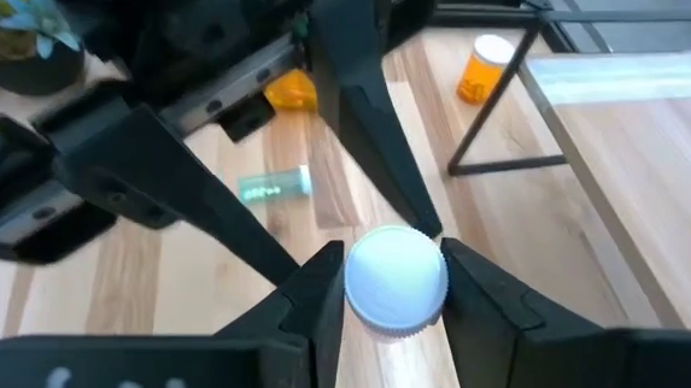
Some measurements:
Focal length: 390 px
Determine whether the spot at [308, 305] is positioned at a distance of less than 10 centimeters from the camera. Return a boolean. -> true
What's the depth to the spot at [299, 166]? Roughly is fine. -> 35 centimeters
What depth would a depth sensor at the camera report for the spot at [645, 175]? Roughly is fine. -> 23 centimeters
